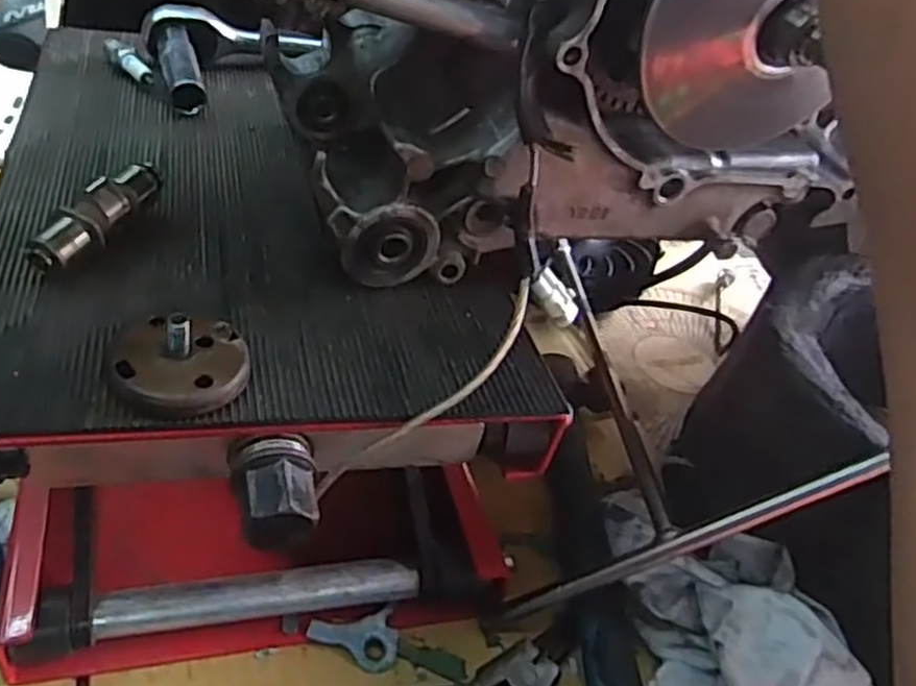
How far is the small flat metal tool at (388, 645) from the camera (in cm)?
36.4
